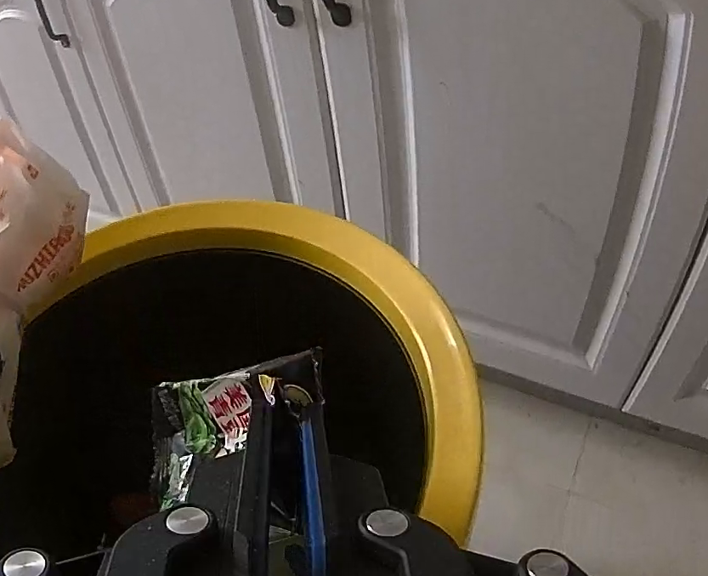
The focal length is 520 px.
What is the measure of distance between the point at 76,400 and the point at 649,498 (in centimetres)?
68.1

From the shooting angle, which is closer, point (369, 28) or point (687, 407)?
point (369, 28)

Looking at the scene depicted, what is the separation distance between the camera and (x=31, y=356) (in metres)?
0.258

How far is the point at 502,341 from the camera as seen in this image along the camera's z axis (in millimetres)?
638

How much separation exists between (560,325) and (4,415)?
0.555m

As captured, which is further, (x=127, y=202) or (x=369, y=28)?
(x=127, y=202)

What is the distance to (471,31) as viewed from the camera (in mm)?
396

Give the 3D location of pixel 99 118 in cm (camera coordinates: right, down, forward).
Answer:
(-38.7, -26.5, 70.6)

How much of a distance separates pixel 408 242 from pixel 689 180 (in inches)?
12.75

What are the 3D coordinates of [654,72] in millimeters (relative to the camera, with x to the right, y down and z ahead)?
(245, -167, 340)

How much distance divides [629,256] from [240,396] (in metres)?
0.461

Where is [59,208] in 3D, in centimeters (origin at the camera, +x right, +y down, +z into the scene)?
(-12.2, -3.4, 19.2)

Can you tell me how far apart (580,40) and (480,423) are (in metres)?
0.333

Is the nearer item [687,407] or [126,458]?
[126,458]

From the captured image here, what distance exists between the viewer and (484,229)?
0.537 meters

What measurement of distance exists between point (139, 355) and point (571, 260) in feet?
1.372

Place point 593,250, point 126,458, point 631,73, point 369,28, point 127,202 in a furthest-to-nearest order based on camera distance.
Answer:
point 127,202 → point 593,250 → point 369,28 → point 631,73 → point 126,458

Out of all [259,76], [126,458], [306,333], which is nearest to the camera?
[306,333]

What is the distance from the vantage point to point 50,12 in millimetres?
582

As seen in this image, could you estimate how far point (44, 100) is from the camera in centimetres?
74.4

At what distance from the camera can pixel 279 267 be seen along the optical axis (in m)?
0.275

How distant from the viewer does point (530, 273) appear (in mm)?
544

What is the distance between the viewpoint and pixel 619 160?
1.341 feet
